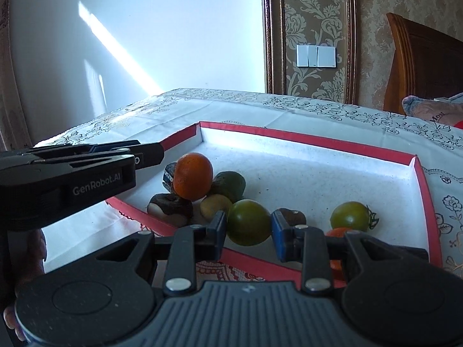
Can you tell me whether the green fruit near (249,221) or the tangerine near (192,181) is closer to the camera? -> the green fruit
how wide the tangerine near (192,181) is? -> 3 centimetres
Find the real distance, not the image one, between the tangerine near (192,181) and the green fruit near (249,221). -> 9 centimetres
